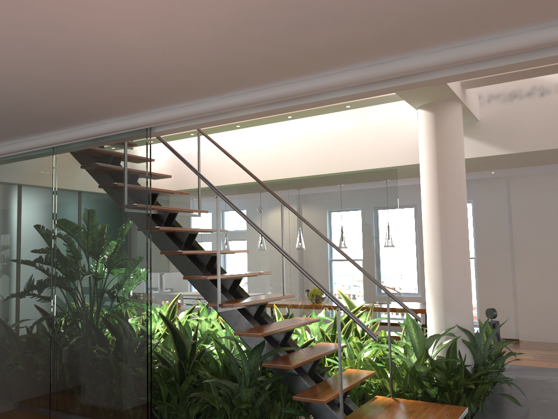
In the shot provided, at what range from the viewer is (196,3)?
5.86ft

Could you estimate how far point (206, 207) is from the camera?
20.1ft

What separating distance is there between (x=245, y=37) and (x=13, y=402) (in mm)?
3253

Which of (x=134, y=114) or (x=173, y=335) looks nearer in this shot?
(x=134, y=114)

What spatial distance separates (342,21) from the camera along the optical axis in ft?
6.40

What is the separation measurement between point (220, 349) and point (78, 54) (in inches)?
125

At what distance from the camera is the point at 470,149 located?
4472mm

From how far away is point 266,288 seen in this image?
562cm

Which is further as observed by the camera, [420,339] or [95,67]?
[420,339]

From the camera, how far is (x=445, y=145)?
12.4 ft

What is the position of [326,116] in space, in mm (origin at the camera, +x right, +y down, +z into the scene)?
(478, -933, 5207)

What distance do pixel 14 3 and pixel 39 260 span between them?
238 cm

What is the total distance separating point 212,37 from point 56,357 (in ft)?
8.49

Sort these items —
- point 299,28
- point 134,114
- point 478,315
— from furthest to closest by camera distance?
1. point 478,315
2. point 134,114
3. point 299,28

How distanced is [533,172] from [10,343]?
6653 millimetres

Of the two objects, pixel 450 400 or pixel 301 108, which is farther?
pixel 450 400

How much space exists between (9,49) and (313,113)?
2.80m

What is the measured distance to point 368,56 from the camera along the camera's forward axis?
2.31 meters

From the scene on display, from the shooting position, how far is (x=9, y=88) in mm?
2625

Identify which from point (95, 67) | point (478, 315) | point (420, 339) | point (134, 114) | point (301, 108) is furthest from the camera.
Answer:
point (478, 315)

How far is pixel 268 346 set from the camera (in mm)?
3276

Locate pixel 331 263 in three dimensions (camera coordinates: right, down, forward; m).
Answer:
(0.53, 0.55, 5.25)

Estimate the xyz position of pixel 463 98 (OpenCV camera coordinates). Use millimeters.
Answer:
(1377, -830, 3875)
